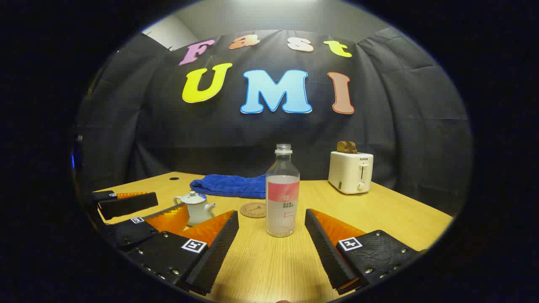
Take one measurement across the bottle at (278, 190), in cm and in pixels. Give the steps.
Real span ≈ 5.4 cm
Endpoints: (265, 190), (299, 190)
Span in pixels = 299 - 265 = 34 px
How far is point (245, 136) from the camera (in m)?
0.656
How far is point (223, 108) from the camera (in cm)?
65.8
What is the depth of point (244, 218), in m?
0.294
